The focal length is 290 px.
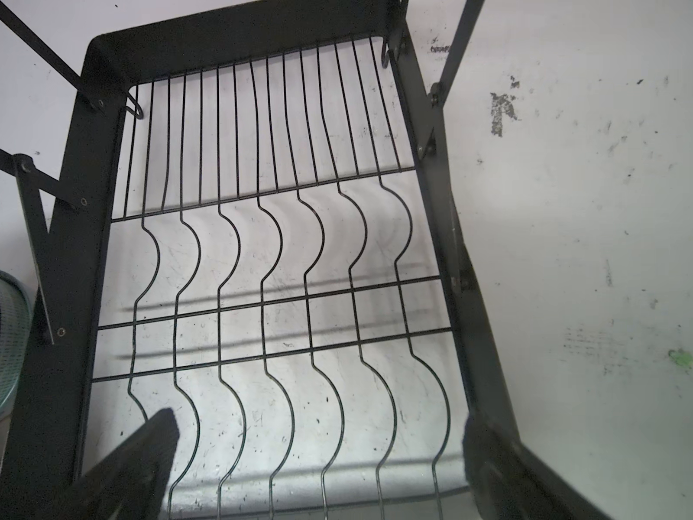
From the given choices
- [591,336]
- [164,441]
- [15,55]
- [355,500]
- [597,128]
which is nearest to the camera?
[164,441]

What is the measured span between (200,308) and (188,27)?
23.7 cm

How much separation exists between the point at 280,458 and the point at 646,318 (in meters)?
0.29

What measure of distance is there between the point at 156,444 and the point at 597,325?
0.29 meters

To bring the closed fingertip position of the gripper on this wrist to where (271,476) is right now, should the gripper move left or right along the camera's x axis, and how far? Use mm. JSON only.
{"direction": "left", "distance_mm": 44}

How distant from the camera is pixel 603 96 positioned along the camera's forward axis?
0.964ft

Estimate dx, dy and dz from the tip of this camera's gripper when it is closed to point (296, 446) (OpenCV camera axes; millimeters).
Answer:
(-28, 77, 116)

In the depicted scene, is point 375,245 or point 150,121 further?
point 150,121

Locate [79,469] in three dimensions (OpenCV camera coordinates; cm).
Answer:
(-19.4, 14.2, 19.6)

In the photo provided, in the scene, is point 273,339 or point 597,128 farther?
point 597,128

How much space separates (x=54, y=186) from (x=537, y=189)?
1.254ft

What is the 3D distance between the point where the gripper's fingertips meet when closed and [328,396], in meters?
0.13

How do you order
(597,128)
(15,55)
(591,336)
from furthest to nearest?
(15,55), (597,128), (591,336)

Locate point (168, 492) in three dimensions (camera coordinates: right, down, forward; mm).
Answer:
(-129, 157, 202)

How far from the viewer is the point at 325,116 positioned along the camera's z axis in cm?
27.8

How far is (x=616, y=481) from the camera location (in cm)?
21.1

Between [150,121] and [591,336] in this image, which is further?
[150,121]

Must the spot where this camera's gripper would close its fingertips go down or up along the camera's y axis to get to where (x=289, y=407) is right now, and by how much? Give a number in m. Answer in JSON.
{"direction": "down", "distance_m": 0.054}

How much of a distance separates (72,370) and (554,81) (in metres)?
0.47

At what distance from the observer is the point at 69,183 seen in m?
0.21

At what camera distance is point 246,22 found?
0.827 feet

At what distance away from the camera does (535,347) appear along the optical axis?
23.5cm

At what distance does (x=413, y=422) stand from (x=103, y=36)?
40.3cm

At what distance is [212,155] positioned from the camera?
0.27 meters

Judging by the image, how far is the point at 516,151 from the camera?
0.28 metres

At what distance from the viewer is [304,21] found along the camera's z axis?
0.26 meters

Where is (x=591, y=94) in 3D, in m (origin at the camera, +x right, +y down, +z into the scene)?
(0.229, -0.146, 0.295)
